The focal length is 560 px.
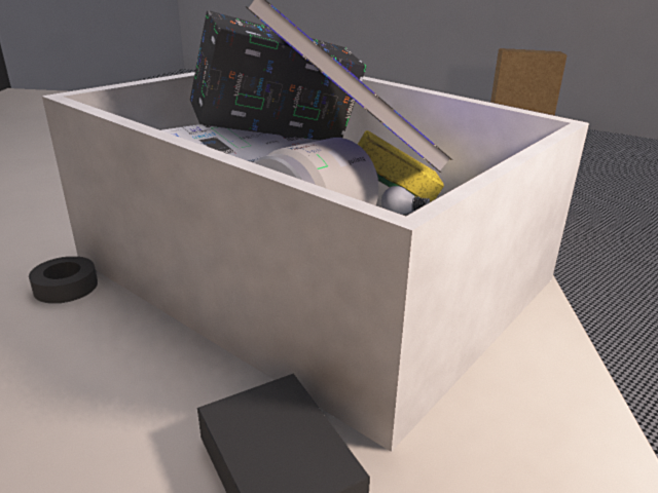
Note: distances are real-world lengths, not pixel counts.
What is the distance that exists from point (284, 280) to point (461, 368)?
16.3 cm

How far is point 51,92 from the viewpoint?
122.0cm

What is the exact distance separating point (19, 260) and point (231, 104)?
27.6cm

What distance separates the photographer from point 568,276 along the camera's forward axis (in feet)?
5.866

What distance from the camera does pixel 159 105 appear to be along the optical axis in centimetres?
60.9

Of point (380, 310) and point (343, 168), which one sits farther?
point (343, 168)

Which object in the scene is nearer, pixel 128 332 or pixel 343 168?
pixel 343 168

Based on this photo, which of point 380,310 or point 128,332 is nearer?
point 380,310

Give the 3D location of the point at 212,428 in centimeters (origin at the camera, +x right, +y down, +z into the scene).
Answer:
(-7.4, 11.6, 36.4)

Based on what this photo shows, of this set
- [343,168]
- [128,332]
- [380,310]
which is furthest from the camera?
[128,332]

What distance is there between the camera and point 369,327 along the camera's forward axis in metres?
0.354

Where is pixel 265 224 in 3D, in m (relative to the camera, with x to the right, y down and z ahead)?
(-0.042, -0.015, 0.385)

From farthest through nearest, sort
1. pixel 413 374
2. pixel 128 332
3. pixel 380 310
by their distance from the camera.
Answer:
pixel 128 332, pixel 413 374, pixel 380 310

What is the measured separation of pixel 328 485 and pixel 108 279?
1.140ft

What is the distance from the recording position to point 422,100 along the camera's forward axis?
0.600 meters

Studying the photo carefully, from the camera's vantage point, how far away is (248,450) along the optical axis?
34.9 centimetres

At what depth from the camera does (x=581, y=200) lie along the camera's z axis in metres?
2.346

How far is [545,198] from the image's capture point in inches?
18.70

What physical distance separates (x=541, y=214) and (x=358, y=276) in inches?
8.68

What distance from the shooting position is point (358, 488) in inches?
13.00

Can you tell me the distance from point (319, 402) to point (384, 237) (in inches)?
6.34

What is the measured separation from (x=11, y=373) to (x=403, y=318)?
31.8cm

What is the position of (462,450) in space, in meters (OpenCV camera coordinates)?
(0.092, 0.141, 0.385)
